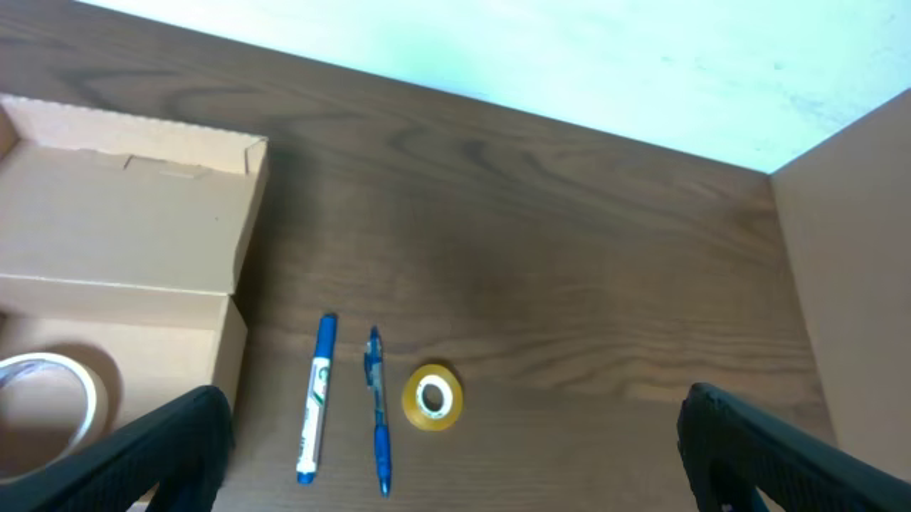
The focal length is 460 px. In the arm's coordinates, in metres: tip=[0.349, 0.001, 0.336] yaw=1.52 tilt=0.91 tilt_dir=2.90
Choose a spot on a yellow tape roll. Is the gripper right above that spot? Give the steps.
Yellow tape roll: at (432, 418)
Spot straight below the gripper: (354, 465)
Offset right in the image ~ 0.063 m
Offset up in the image ~ 0.039 m
Image right, in the arm's axes = (cos(yaw), sin(yaw)) = (cos(1.52), sin(1.52)) = (0.051, 0.999)
Image up, in the arm's axes = (-sin(yaw), cos(yaw)) = (-0.999, 0.051)
Move = offset right * image right + offset up * image up = 0.063 * (0.051, 0.999) + 0.039 * (-0.999, 0.051) = (-0.036, 0.065) m
New position = tip + move = (0.349, 0.001) + (-0.036, 0.065) = (0.313, 0.066) m
Distance to move = sqrt((-0.036)**2 + 0.065**2) = 0.074 m
Lined up (within 0.02 m)? 0.074 >= 0.02, so no
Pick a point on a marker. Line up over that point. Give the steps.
Marker: at (318, 390)
Spot straight below the gripper: (354, 465)
Offset right in the image ~ -0.039 m
Offset up in the image ~ 0.059 m
Image right, in the arm's axes = (cos(yaw), sin(yaw)) = (cos(1.52), sin(1.52)) = (0.051, 0.999)
Image up, in the arm's axes = (-sin(yaw), cos(yaw)) = (-0.999, 0.051)
Move = offset right * image right + offset up * image up = -0.039 * (0.051, 0.999) + 0.059 * (-0.999, 0.051) = (-0.061, -0.036) m
New position = tip + move = (0.349, 0.001) + (-0.061, -0.036) = (0.288, -0.035) m
Distance to move = sqrt((-0.061)**2 + (-0.036)**2) = 0.071 m
Already lined up (within 0.02 m)? 0.071 >= 0.02, so no
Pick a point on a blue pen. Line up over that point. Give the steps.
Blue pen: at (375, 346)
Spot straight below the gripper: (354, 465)
Offset right in the image ~ 0.008 m
Offset up in the image ~ 0.104 m
Image right, in the arm's axes = (cos(yaw), sin(yaw)) = (cos(1.52), sin(1.52)) = (0.051, 0.999)
Image up, in the arm's axes = (-sin(yaw), cos(yaw)) = (-0.999, 0.051)
Move = offset right * image right + offset up * image up = 0.008 * (0.051, 0.999) + 0.104 * (-0.999, 0.051) = (-0.103, 0.013) m
New position = tip + move = (0.349, 0.001) + (-0.103, 0.013) = (0.246, 0.014) m
Distance to move = sqrt((-0.103)**2 + 0.013**2) = 0.104 m
Already lined up (within 0.02 m)? 0.104 >= 0.02, so no
